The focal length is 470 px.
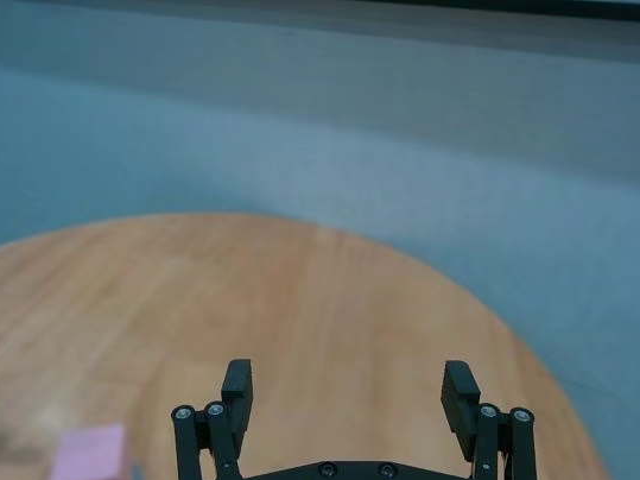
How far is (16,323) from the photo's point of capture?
382 millimetres

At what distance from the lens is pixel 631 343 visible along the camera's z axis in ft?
1.50

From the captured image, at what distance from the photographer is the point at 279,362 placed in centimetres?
35.7

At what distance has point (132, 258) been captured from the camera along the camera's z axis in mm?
475

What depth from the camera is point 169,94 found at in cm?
56.2

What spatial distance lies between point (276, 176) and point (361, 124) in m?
0.13

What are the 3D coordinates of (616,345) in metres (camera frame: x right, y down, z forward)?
(0.296, 0.105, 0.463)

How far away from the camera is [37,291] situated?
42.1 centimetres

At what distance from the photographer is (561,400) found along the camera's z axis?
13.09 inches

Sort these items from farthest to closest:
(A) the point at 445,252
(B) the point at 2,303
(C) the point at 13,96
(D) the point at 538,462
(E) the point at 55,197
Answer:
(E) the point at 55,197 → (C) the point at 13,96 → (A) the point at 445,252 → (B) the point at 2,303 → (D) the point at 538,462

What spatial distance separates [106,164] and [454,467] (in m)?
0.59

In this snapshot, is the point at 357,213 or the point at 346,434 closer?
the point at 346,434

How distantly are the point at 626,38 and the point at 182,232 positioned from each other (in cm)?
44.6

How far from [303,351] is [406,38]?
289 millimetres

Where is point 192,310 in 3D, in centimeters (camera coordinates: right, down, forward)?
(-11.1, 6.2, 40.7)

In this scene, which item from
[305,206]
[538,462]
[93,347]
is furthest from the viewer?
[305,206]

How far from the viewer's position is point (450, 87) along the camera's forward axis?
0.42 m

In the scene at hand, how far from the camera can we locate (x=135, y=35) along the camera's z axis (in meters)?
0.54

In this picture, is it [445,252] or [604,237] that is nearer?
[604,237]

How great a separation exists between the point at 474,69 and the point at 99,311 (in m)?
0.39

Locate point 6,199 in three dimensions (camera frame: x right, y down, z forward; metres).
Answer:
(-0.543, -0.071, 0.802)

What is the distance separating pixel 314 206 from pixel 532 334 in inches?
10.90

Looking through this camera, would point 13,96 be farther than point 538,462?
Yes
